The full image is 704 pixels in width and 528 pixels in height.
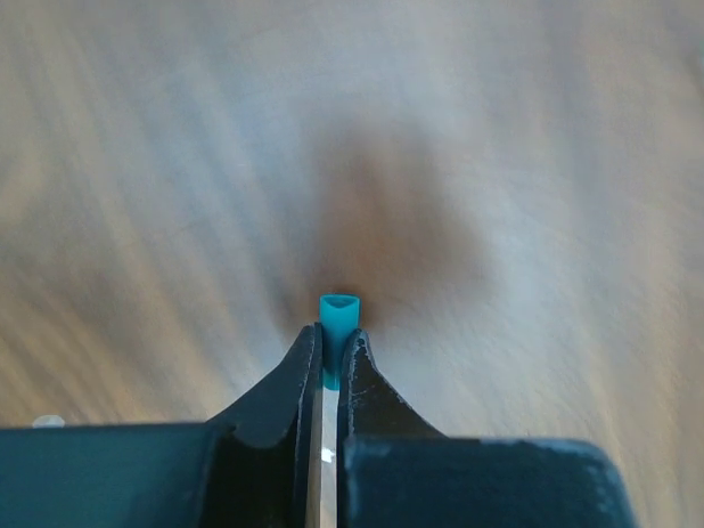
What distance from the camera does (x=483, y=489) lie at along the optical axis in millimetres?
31

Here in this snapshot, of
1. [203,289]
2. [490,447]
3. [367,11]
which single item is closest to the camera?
[490,447]

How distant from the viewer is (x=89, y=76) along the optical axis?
144 mm

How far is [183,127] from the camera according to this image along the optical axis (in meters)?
0.146

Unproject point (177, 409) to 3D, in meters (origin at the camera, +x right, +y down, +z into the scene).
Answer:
(-0.068, 0.057, 0.173)

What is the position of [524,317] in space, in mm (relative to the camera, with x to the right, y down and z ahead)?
(61, 19, 156)

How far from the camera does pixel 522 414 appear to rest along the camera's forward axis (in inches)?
6.54

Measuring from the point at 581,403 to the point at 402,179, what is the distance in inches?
4.23

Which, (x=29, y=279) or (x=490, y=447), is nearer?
(x=490, y=447)

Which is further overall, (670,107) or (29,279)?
(29,279)

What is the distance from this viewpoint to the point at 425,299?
0.514 feet

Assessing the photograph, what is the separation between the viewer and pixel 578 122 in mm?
139

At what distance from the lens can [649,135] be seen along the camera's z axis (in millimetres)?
139

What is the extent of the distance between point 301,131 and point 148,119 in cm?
5.0

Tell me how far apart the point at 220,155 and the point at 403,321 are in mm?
85

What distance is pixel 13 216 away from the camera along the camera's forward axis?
0.156 meters

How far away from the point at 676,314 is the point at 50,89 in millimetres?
225

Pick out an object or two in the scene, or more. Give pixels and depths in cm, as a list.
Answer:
- teal-green pen cap [338,314]: 13.8 cm
